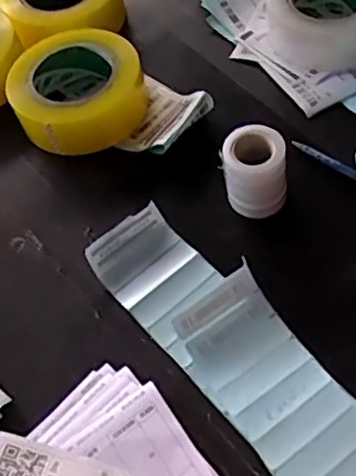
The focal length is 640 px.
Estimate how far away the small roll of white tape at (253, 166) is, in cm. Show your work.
Endpoints: (253, 124), (253, 219)
Physical size ≈ 7.8 cm
Size in the image = 219 - 124 = 95 px
Depth = focal length · physical size / size in the image = 640 · 7.8 / 95 = 52.5 cm
